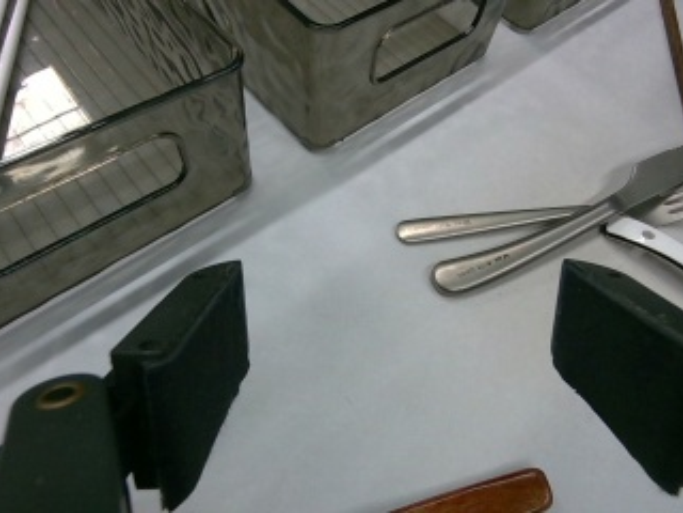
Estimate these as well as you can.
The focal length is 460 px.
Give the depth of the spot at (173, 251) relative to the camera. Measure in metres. 0.219 metres, roughly.
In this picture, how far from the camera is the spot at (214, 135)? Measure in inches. Its depth is about 7.6 inches.
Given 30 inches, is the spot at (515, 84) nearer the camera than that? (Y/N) Y.
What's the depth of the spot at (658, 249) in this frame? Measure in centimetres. Estimated at 22.6 centimetres.
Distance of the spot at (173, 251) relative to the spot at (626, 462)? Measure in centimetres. The distance is about 22.0 centimetres.
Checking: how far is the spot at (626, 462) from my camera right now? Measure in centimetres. I'd say 18.9 centimetres.
